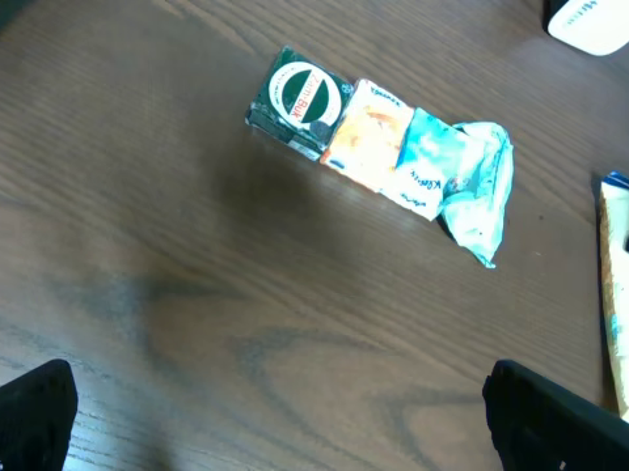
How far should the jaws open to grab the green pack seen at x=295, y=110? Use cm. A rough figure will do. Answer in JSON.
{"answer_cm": 6}
